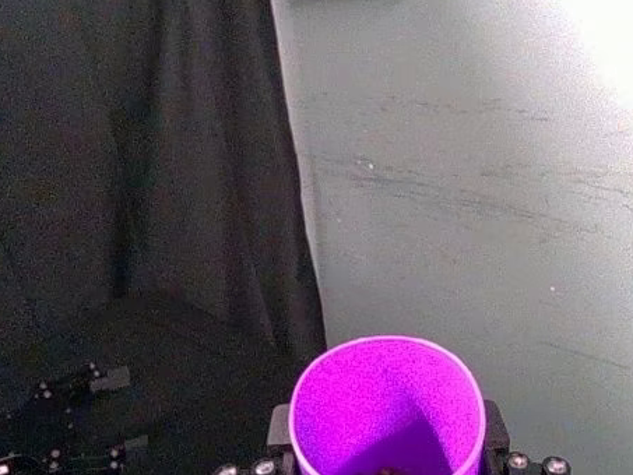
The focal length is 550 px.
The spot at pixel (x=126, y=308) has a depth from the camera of 903 millimeters.
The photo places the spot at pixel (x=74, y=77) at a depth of 824 millimeters.
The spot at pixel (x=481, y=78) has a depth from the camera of 722 millimeters.
